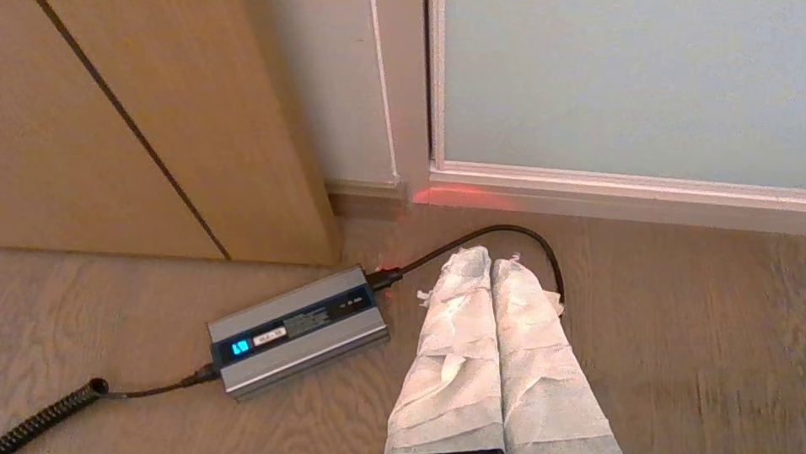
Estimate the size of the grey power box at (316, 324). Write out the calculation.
Actual size ≈ 21.1 cm
Endpoints: (215, 365), (374, 301)
Size in the image = √((374 − 215)² + (365 − 301)²) = 171 px
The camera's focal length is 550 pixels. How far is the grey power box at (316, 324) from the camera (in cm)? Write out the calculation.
Distance = focal length × actual size ÷ size in the image = 550 × 21.1 ÷ 171 = 67.9 cm
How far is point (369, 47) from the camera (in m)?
0.57
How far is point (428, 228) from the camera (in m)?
0.81
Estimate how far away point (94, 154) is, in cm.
57.4
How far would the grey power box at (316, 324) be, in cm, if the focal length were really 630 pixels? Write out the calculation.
Distance = focal length × actual size ÷ size in the image = 630 × 21.1 ÷ 171 = 77.7 cm
